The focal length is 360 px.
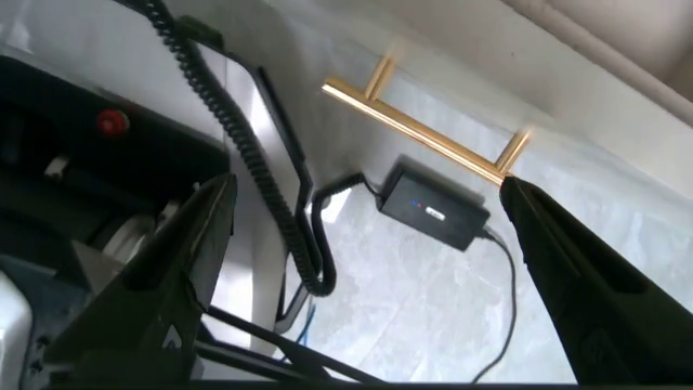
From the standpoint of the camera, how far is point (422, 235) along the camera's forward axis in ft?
2.441

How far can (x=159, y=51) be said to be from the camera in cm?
36.5

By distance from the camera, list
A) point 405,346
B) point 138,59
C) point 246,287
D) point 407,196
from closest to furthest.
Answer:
1. point 138,59
2. point 246,287
3. point 407,196
4. point 405,346

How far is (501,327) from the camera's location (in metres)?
0.852

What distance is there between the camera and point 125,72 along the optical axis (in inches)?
14.89

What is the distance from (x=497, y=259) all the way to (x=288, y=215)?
526 mm

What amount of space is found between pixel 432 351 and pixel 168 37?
0.866 metres

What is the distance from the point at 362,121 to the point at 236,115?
0.303 meters

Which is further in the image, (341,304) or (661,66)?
(341,304)

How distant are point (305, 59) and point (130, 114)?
0.302 meters

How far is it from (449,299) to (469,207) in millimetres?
250

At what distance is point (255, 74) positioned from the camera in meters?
0.389

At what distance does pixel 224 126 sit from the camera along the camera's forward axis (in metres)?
0.387

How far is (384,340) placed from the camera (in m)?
0.871

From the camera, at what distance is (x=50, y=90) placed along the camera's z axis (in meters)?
0.390

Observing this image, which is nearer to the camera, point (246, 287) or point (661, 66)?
point (661, 66)

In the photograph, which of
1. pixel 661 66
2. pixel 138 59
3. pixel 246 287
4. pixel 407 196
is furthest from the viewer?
pixel 407 196

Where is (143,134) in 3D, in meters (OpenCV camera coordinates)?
(-0.234, -0.071, 0.411)

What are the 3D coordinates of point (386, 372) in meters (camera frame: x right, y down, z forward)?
(0.111, 0.464, 0.921)

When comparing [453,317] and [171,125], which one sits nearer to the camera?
[171,125]

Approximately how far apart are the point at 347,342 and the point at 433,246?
0.338 metres

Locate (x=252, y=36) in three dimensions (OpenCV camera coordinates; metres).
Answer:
(-0.152, -0.265, 0.585)

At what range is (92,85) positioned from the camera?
1.267ft
